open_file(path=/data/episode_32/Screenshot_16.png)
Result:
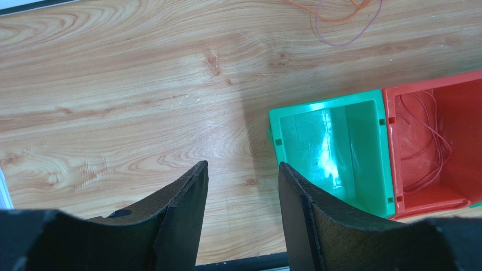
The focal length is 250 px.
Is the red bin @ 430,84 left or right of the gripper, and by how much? right by 19.1 cm
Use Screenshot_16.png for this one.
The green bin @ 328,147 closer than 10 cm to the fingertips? no
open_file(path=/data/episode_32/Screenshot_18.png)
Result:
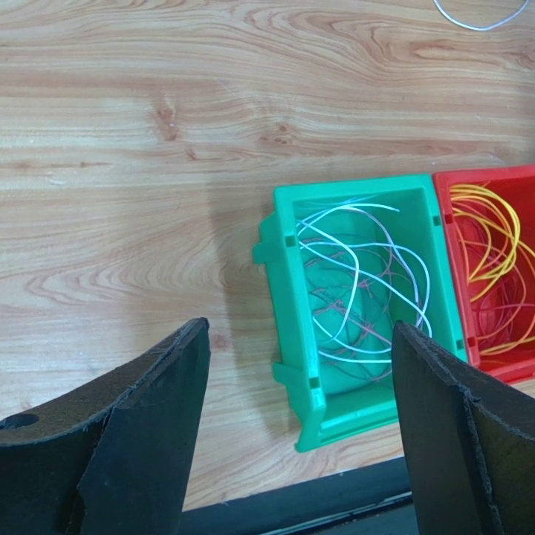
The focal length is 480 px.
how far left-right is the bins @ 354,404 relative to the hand right by 3.9 cm
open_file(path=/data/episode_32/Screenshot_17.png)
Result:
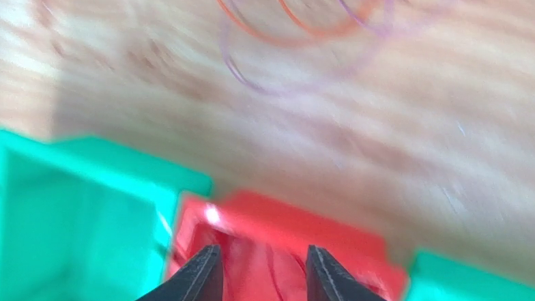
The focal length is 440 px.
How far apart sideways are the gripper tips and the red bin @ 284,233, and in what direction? right by 1.1 cm
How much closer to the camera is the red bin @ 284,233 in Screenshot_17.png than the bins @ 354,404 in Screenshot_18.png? 14.3 cm
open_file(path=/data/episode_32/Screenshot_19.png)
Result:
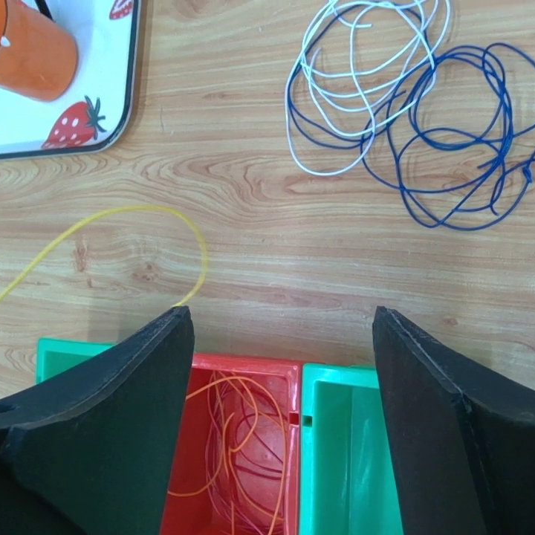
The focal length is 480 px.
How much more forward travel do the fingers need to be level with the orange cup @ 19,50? 36.2 cm
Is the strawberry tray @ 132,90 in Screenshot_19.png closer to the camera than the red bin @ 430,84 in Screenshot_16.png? no
